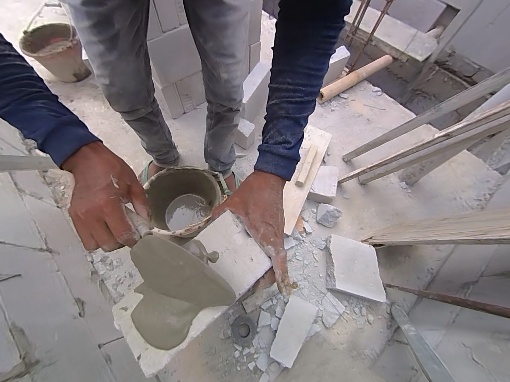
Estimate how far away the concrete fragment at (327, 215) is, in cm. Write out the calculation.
Edge pixels: (318, 205), (340, 217)
Real size ≈ 10.6 cm
Size in pixels = √((340 - 318)² + (217 - 205)²) = 25 px
Focal length ≈ 220 px
Distance from the camera = focal length × real size / size in pixels = 220 × 10.6 / 25 = 93.3 cm
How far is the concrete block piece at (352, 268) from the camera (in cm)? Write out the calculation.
Edge pixels: (328, 236), (385, 302)
Real size ≈ 33.6 cm
Size in pixels = √((385 - 328)² + (302 - 236)²) = 87 px
Distance from the camera = focal length × real size / size in pixels = 220 × 33.6 / 87 = 85.0 cm
